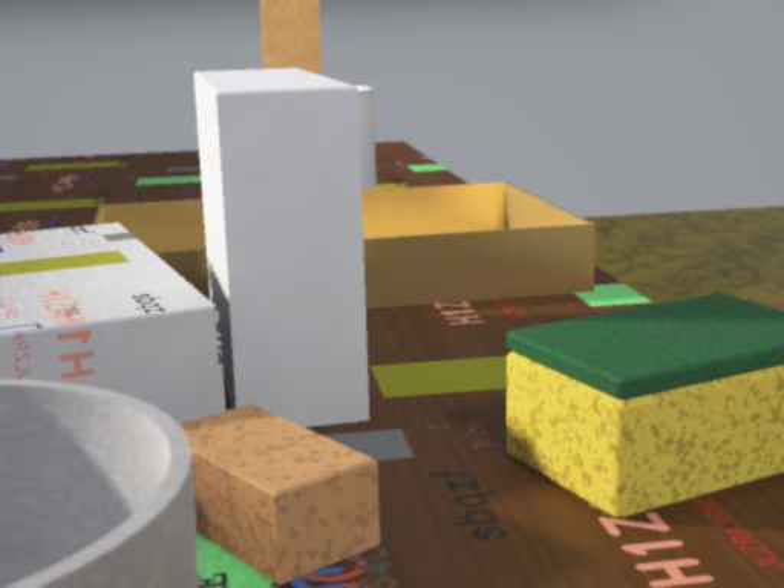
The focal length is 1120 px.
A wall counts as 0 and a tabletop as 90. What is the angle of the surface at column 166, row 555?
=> 1 degree.
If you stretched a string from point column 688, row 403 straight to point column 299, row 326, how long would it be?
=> 12.8cm.
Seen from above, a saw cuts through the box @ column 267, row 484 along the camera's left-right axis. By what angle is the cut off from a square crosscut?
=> 39 degrees.
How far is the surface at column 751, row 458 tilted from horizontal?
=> 90 degrees.
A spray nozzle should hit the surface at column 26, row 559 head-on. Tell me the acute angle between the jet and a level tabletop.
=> 4 degrees.
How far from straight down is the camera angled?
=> 76 degrees.
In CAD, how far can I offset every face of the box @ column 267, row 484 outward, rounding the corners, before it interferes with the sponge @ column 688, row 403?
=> 6.0cm.
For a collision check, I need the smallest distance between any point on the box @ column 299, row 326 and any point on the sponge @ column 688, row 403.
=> 5.4cm.
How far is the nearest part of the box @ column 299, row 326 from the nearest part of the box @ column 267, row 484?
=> 3.8cm.
